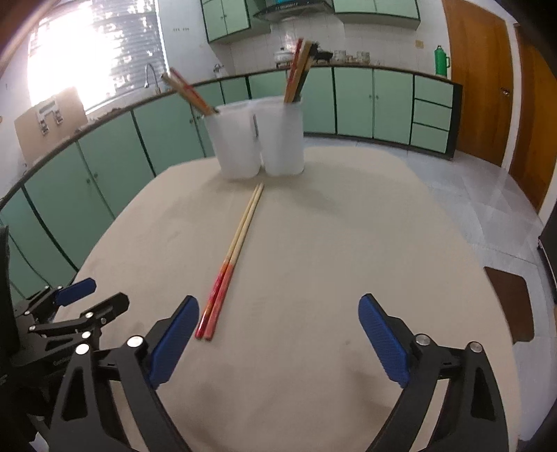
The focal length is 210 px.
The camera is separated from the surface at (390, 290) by 7 inches.
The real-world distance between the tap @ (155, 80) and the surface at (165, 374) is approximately 90 inches.
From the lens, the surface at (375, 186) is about 11 inches away.
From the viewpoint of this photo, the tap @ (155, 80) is 53 inches away.
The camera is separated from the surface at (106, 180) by 39 inches.
